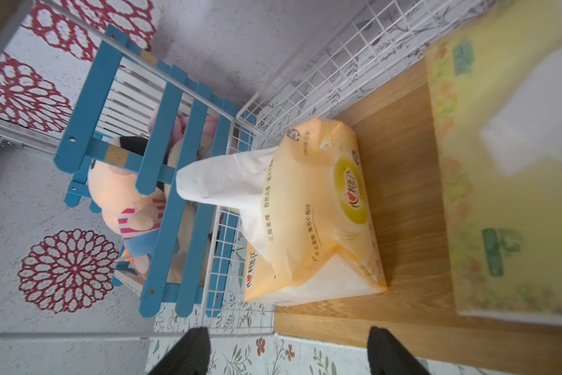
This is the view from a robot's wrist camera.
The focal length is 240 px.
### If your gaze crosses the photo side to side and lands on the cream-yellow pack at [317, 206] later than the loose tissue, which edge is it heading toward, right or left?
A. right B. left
A. right

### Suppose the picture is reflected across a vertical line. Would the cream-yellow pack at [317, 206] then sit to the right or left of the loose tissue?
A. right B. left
B. left

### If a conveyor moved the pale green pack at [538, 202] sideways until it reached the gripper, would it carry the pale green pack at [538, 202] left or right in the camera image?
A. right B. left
B. left

